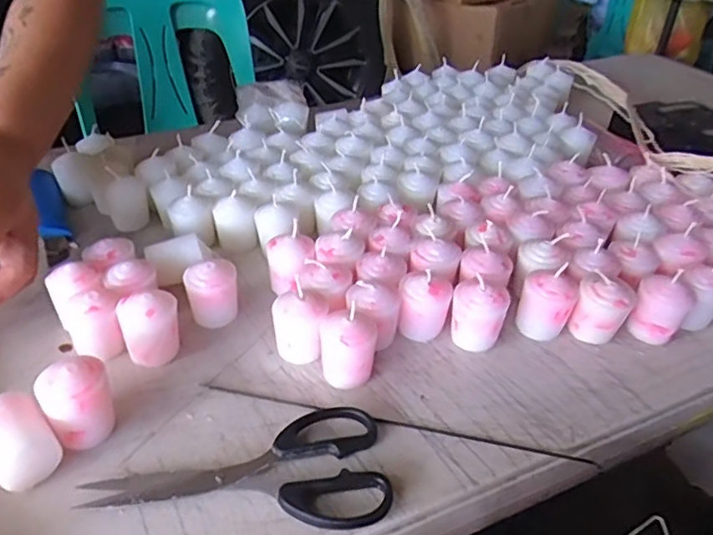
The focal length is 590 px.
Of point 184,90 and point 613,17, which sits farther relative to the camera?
point 613,17

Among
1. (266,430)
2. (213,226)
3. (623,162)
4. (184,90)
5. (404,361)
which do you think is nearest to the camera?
(266,430)

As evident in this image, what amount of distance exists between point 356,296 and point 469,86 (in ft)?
1.583

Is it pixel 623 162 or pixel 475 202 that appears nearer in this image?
pixel 475 202

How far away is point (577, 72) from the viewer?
33.65 inches

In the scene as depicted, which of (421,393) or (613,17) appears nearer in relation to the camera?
(421,393)

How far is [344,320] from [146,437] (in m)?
0.143

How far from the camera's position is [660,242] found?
486mm

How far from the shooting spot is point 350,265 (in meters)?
0.452

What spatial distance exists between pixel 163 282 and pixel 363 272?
0.158m

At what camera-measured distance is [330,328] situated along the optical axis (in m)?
0.387

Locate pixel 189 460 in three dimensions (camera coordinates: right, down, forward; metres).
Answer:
(-0.100, 0.115, 0.351)

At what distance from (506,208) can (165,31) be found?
118.7 cm

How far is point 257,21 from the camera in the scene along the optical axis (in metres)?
2.261

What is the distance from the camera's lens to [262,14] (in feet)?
7.359

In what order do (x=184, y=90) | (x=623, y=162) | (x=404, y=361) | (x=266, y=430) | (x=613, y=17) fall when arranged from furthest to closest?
(x=613, y=17) > (x=184, y=90) > (x=623, y=162) > (x=404, y=361) > (x=266, y=430)

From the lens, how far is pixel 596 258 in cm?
45.8

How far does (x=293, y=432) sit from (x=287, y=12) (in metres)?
2.234

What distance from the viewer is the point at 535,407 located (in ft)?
1.303

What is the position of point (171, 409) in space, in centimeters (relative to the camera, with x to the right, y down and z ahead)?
(-12.0, 9.2, 38.1)

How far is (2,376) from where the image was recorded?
0.396 m

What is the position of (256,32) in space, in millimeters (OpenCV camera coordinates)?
(-385, -902, 2269)

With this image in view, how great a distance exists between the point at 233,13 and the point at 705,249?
1.193m
